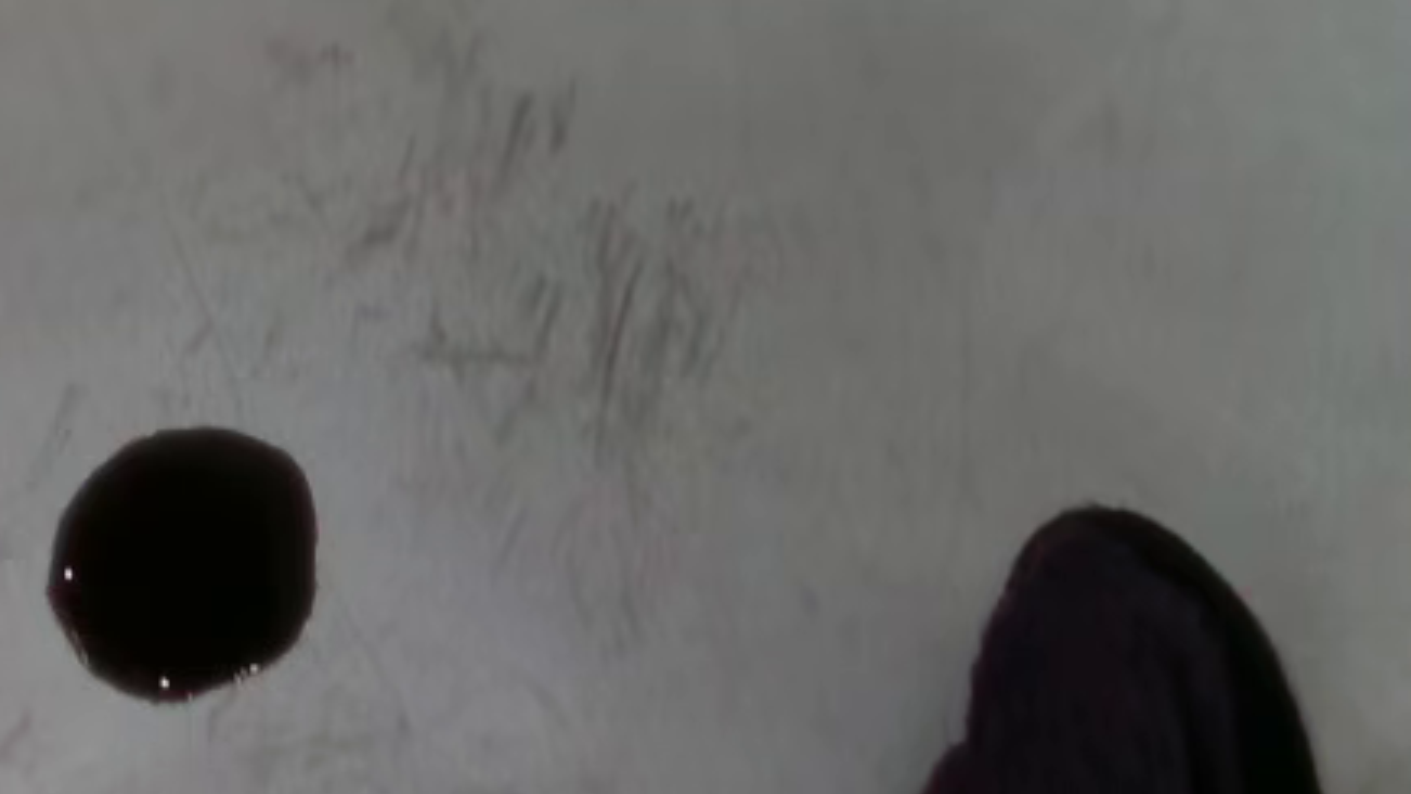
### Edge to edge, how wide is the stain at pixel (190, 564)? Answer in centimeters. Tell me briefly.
The true width of the stain at pixel (190, 564) is 3.0 cm.

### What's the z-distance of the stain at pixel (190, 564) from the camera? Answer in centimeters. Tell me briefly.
The stain at pixel (190, 564) sits 22.7 cm from the camera.

